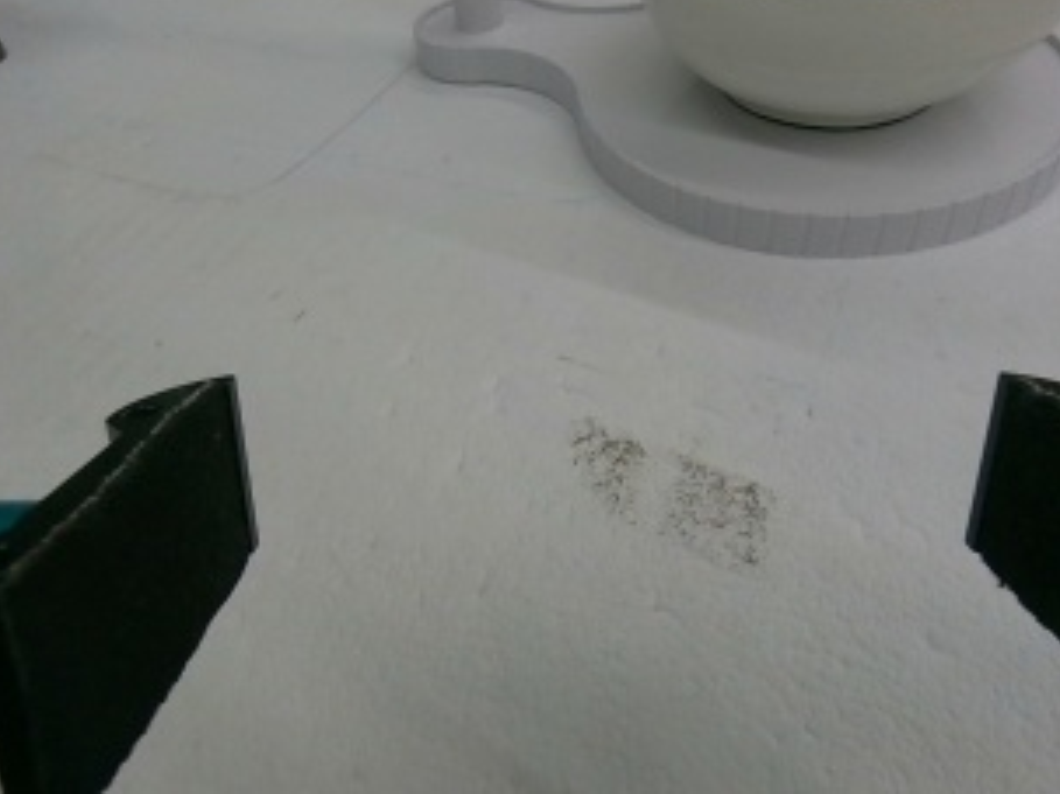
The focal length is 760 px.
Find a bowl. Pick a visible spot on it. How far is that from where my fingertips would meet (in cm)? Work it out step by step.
Where the fingertips would meet: pixel (586, 432), depth ≈ 11.2 cm
Bowl: pixel (841, 40), depth ≈ 19.9 cm
Forward = object depth - fingertip depth = 19.9 - 11.2 = 8.7 cm
Right of the fingertips ≈ 7.4 cm
Down from the fingertips ≈ -9.7 cm
Total distance = sqrt(forward^2 + right^2 + down^2) = sqrt(8.7^2 + 7.4^2 + (-9.7)^2) = 15.0 cm
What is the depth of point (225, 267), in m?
0.251
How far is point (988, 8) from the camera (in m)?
0.186
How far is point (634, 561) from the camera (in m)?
0.163
